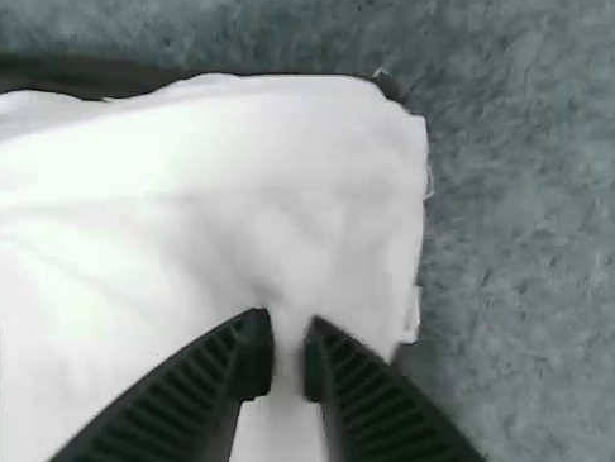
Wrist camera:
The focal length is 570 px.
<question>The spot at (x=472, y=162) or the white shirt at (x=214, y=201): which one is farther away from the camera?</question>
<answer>the spot at (x=472, y=162)</answer>
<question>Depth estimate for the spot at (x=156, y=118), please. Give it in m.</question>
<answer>about 0.143 m</answer>
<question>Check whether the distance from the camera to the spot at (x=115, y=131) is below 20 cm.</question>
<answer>yes</answer>
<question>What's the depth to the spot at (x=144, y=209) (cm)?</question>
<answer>about 14.8 cm</answer>
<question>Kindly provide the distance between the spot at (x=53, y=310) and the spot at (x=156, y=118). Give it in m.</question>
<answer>about 0.060 m</answer>
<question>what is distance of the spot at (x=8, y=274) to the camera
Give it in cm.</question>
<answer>about 15.5 cm</answer>
